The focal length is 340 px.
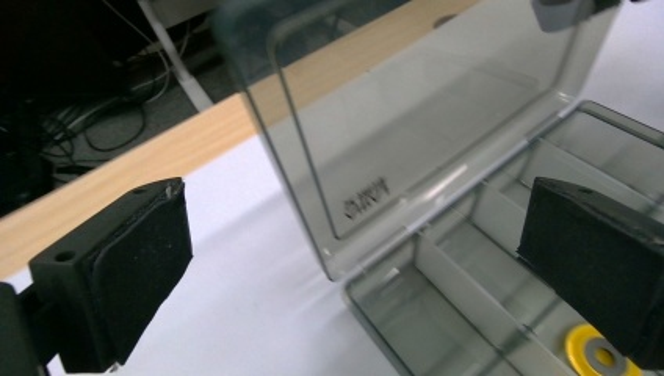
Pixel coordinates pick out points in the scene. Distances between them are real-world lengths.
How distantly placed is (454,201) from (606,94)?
0.630ft

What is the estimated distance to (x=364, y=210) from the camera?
0.171 meters

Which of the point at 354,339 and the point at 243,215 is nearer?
the point at 354,339

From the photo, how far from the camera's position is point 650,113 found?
0.251 metres

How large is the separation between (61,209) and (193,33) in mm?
1675

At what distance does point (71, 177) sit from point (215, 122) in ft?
4.010

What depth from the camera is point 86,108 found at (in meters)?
1.473

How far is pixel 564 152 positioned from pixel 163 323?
0.258 metres

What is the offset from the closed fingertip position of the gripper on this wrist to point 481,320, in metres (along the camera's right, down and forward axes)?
(0.065, 0.064, 0.058)

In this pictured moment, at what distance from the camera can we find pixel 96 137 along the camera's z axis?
1369mm

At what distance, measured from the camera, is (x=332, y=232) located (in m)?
0.167

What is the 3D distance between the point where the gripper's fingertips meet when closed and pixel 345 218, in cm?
5.7

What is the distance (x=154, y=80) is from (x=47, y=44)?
15.21 inches

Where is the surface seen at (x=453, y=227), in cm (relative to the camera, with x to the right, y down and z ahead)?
(7.8, 2.6, 21.8)

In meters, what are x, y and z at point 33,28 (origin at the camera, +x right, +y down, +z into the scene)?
(-1.033, -0.551, 1.171)

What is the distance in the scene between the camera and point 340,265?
6.70 inches

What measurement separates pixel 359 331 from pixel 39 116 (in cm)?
180.7

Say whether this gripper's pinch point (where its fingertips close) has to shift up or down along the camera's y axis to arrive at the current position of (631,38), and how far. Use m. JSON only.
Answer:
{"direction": "up", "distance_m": 0.137}

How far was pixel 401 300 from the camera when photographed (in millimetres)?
196

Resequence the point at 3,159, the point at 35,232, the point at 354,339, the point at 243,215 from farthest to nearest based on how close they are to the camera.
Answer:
the point at 3,159, the point at 35,232, the point at 243,215, the point at 354,339

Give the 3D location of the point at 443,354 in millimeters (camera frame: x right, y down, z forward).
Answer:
(58, 87, 176)

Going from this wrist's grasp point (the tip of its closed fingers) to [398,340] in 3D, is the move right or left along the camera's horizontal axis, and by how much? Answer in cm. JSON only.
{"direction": "right", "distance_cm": 2.6}

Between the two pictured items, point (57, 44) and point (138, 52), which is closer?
point (57, 44)

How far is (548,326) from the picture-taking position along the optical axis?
176 millimetres

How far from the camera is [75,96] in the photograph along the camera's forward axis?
4.595 ft

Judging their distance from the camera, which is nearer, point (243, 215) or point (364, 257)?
point (364, 257)

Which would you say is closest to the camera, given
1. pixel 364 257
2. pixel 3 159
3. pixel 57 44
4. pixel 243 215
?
pixel 364 257
